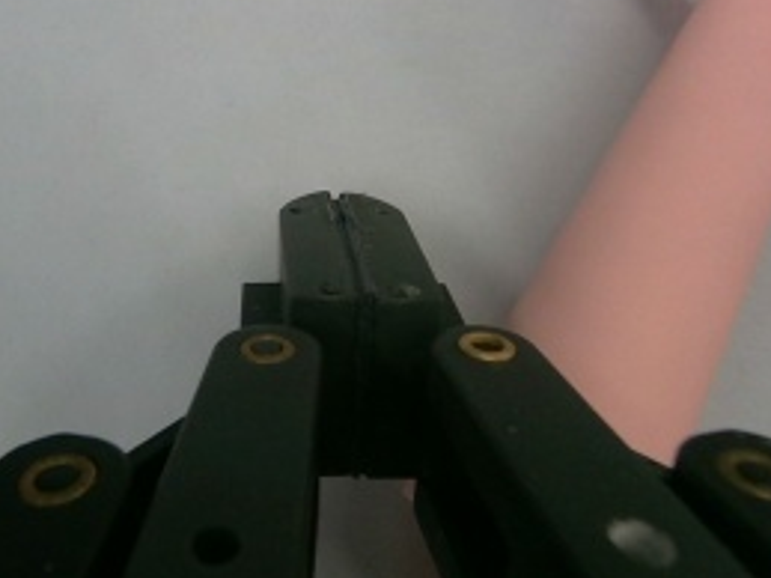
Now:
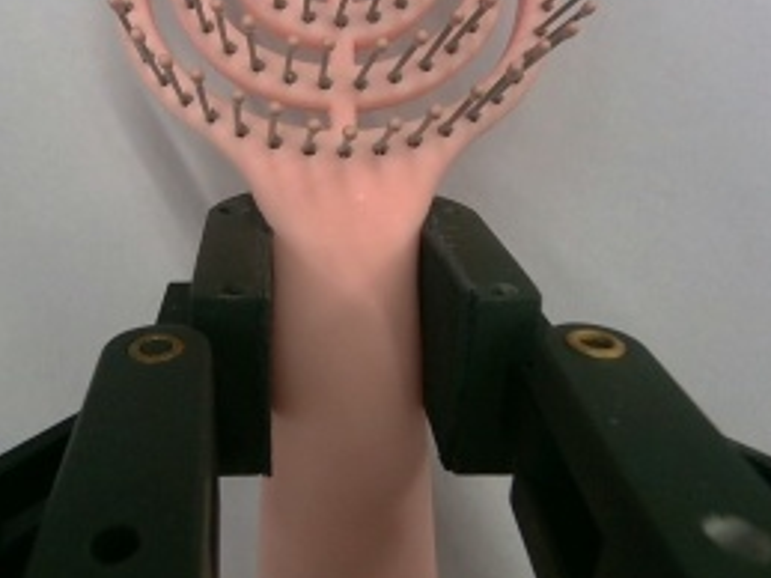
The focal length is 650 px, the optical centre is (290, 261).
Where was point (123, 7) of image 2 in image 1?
out of view
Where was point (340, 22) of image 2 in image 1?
out of view
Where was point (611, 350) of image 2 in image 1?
on the gripper
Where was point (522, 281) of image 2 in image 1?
on the gripper
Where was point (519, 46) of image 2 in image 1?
out of view
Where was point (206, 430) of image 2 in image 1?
on the gripper
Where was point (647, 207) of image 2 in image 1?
out of view
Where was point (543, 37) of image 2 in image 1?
out of view
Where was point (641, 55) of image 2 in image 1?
out of view
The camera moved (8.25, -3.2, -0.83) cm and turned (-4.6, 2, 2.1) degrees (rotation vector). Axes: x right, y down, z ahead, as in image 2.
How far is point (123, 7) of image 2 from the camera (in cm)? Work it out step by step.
Same point in image 1: out of view, so can't triangulate
Depth ~ 9.6 cm
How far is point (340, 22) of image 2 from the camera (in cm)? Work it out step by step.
Same point in image 1: out of view, so can't triangulate
Depth ~ 9.8 cm
